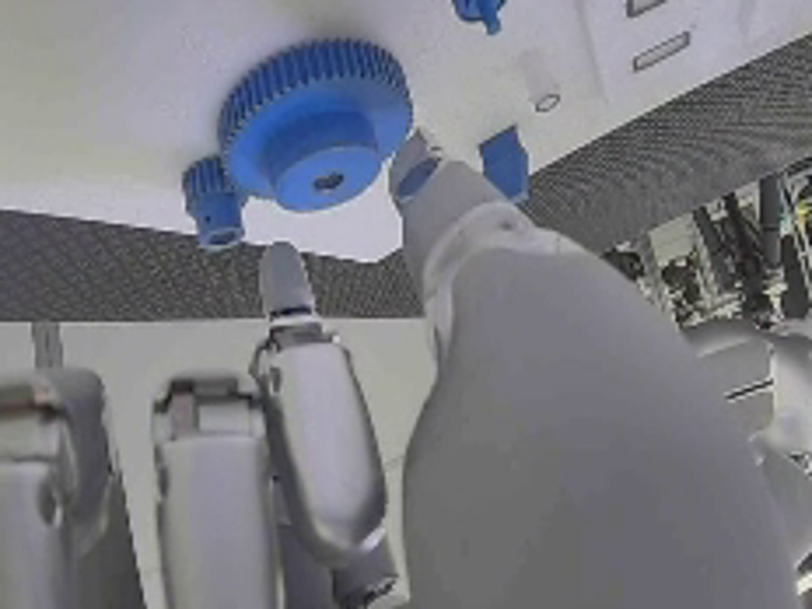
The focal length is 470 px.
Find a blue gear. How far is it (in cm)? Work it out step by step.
Pixel: (320, 120)
Edges: (222, 157), (408, 95)
Size in pixels = √((408 − 222)² + (157 − 95)²) = 196 px
Physical size ≈ 5.8 cm
Distance from the camera = focal length × physical size ÷ size in pixels = 470 × 5.8 ÷ 196 = 13.9 cm
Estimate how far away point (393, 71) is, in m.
0.133
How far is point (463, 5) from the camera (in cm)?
10.0
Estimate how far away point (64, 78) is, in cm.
9.0
